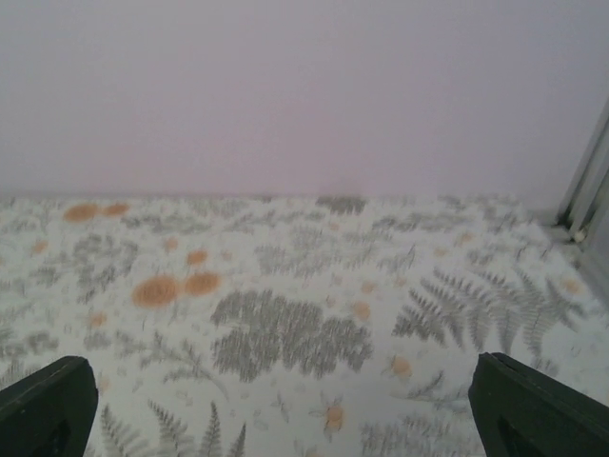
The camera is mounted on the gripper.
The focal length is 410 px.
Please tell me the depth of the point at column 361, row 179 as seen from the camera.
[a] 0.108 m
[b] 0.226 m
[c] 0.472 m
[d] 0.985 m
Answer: c
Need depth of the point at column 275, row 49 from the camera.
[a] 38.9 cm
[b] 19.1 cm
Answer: a
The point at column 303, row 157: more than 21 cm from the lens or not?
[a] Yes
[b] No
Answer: a
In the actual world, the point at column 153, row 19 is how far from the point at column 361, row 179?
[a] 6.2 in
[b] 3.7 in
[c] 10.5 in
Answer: c
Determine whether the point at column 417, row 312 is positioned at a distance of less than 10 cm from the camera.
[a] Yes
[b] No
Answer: b
